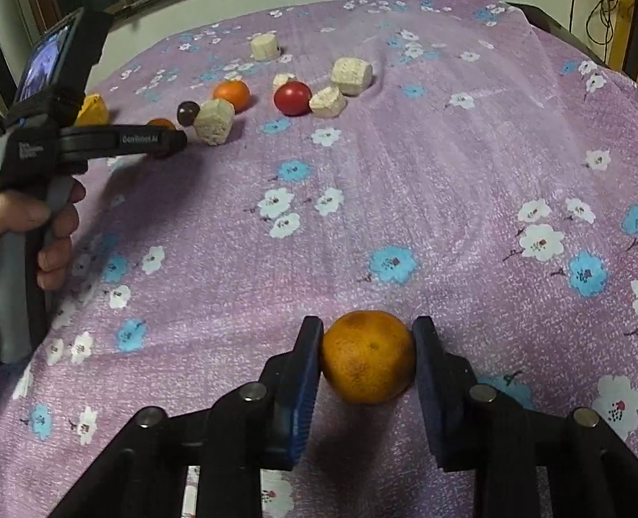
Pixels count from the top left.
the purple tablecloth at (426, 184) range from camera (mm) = 186
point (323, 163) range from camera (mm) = 222
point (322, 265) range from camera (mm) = 168
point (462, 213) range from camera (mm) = 166
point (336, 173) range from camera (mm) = 212
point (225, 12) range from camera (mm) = 1155
